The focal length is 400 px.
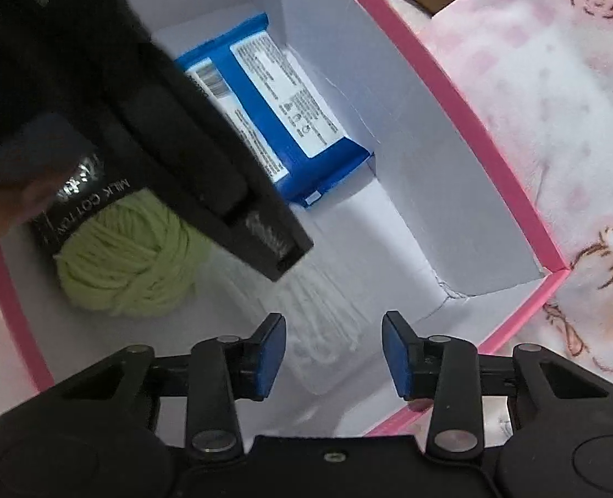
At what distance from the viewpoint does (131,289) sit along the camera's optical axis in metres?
0.171

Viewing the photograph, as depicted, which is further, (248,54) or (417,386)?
(248,54)

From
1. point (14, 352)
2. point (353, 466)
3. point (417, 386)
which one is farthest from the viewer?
point (14, 352)

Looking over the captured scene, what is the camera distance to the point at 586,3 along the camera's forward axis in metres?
0.152

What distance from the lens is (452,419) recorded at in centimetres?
6.1

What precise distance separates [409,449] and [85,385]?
0.065 metres

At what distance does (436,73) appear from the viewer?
0.169 meters

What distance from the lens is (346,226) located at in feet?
0.833

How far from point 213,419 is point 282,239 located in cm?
4.8

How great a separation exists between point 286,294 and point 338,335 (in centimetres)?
3.9

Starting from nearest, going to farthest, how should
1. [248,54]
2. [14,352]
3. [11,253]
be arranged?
1. [11,253]
2. [14,352]
3. [248,54]

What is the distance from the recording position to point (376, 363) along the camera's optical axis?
231 millimetres

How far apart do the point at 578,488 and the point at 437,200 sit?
0.190 meters

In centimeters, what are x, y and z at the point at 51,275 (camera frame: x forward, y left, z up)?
(17.4, 12.6, -1.4)

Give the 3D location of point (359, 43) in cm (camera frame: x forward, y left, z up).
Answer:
(20.3, -2.8, 11.2)

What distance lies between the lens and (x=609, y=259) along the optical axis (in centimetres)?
18.4

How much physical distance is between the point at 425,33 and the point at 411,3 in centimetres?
10.8

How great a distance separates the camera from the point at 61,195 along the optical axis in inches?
6.14

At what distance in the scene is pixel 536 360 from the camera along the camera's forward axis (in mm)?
79

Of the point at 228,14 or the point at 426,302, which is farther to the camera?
the point at 228,14

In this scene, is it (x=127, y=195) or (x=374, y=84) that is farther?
(x=374, y=84)

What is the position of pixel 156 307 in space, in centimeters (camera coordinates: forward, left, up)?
(19.5, 7.5, -3.0)

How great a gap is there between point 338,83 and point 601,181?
0.556ft
